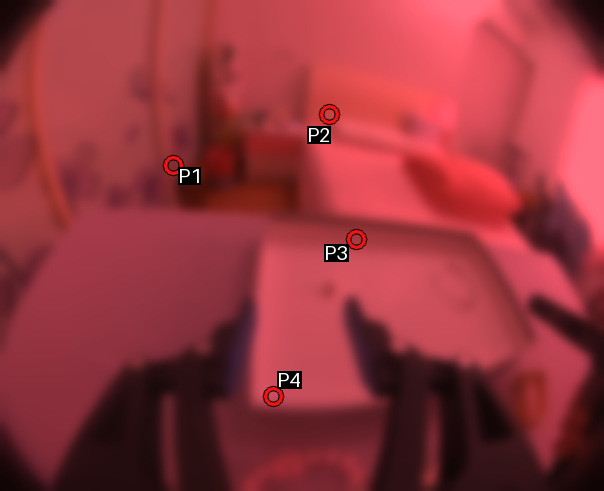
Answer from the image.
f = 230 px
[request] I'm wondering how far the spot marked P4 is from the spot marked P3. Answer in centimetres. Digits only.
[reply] 20.6
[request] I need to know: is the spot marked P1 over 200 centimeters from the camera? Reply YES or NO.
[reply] NO
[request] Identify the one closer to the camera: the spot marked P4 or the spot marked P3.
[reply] spot marked P4
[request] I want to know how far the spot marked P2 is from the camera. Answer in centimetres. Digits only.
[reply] 173.3
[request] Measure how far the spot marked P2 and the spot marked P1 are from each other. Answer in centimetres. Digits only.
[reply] 131.4
